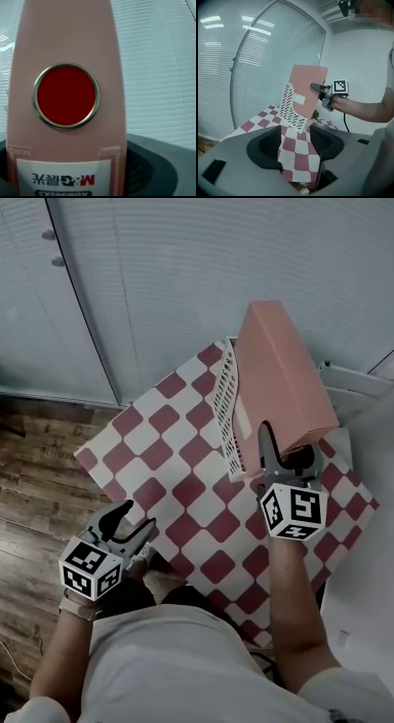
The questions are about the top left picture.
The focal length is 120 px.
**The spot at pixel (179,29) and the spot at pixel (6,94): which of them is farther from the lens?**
The spot at pixel (6,94)

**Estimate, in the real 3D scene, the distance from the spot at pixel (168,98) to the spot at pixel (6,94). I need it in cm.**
90.1cm

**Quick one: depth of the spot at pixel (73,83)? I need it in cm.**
7.2cm

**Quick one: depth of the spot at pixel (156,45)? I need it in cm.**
51.1cm

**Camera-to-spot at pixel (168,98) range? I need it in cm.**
50.0cm

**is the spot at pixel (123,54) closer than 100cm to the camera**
Yes

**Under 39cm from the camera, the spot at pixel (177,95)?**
No

